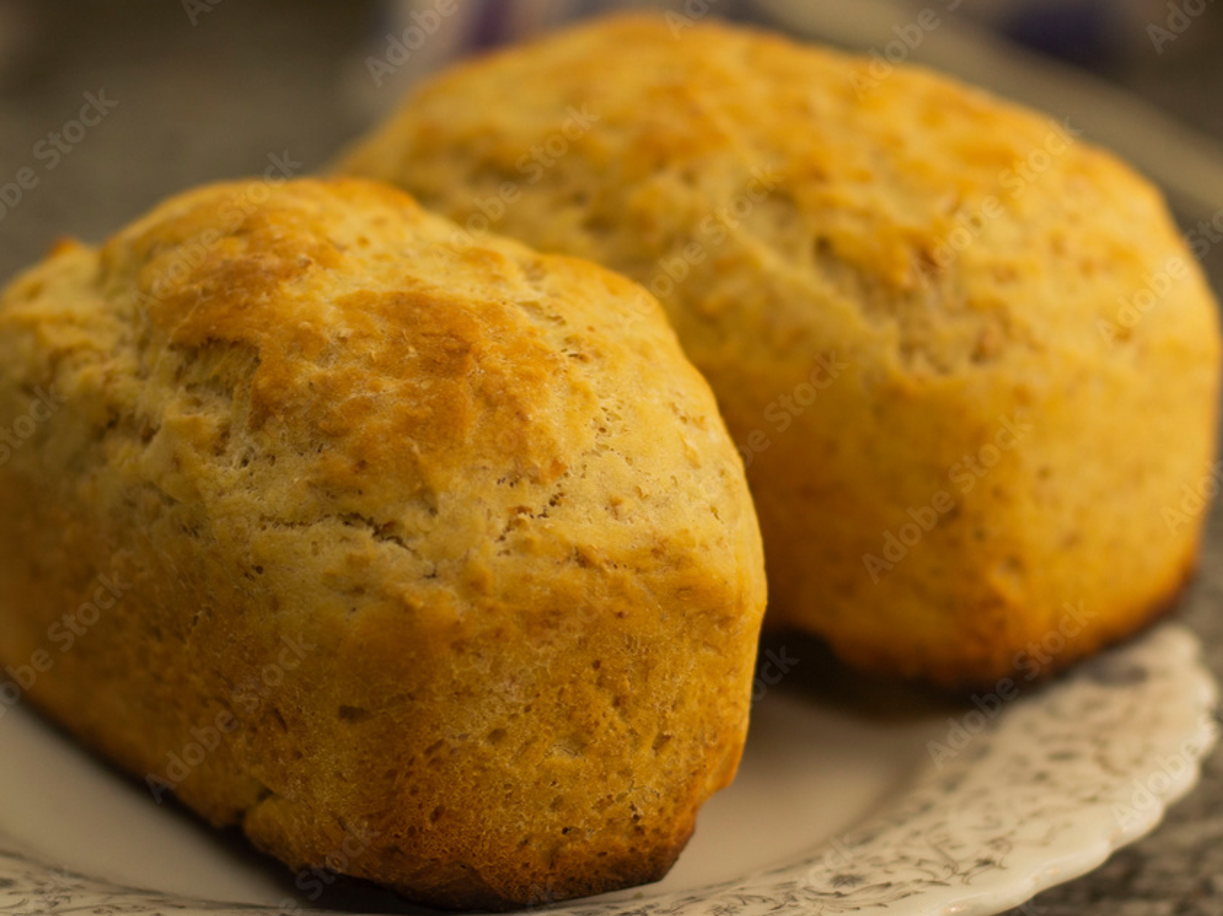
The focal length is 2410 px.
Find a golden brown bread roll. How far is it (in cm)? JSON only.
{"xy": [872, 321], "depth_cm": 31.2}
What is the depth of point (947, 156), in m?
0.328
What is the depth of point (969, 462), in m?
0.313
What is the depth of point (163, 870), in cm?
29.1
